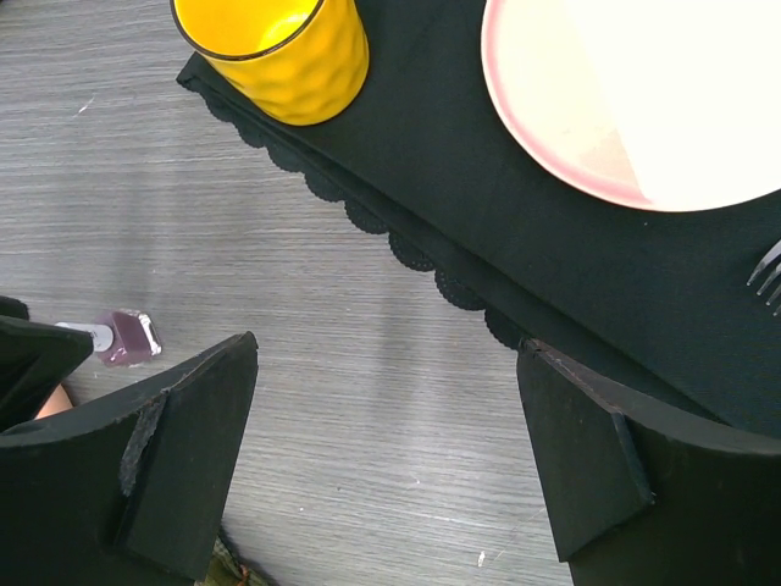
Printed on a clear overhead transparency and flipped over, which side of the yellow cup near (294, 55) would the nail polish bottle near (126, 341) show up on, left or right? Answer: right
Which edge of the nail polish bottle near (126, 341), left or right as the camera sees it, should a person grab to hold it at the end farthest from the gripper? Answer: left
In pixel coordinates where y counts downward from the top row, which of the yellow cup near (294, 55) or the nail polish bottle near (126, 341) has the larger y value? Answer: the nail polish bottle
